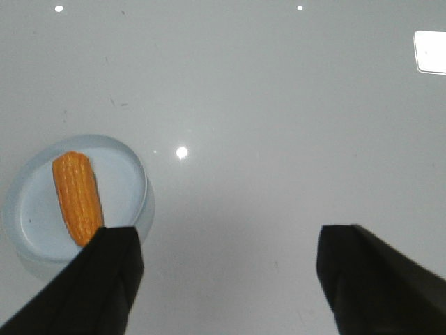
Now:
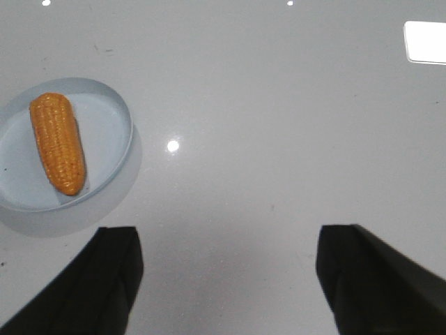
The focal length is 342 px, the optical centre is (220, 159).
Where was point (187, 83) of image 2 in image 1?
[196, 139]
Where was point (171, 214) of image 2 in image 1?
[180, 269]
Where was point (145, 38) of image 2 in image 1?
[158, 93]
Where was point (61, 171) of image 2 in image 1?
[82, 229]
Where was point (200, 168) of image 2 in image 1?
[206, 224]
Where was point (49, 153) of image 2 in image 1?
[70, 212]
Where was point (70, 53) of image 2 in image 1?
[89, 106]
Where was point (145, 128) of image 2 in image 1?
[157, 183]
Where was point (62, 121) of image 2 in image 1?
[82, 181]
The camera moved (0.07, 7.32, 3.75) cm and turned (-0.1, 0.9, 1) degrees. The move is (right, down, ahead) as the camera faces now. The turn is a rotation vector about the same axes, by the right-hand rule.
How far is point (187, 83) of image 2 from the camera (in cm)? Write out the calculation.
Same point in image 1: (196, 139)
Lens distortion: small
Without the rotation = (196, 139) rotated by (0.1, -0.9, -1) degrees = (190, 139)
Disparity in y = 139 − 83 = 56 px
Pixels from centre = 139 − 159 = -20 px
Depth = (focal length × move down − pixels from centre × move ahead) / disparity = (342 × 7.32 − (-20) × 3.75) / 56 = (2503.44 − (-75)) / 56 = 2578.44 / 56 = 46.0 cm
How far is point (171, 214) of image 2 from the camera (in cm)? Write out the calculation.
Same point in image 1: (180, 269)
Lens distortion: small
Without the rotation = (180, 269) rotated by (0.1, -0.9, -1) degrees = (176, 269)
Disparity in y = 269 − 214 = 55 px
Pixels from centre = 269 − 159 = 110 px
Depth = (focal length × move down − pixels from centre × move ahead) / disparity = (342 × 7.32 − 110 × 3.75) / 55 = (2503.44 − 412.5) / 55 = 2090.94 / 55 = 38.0 cm
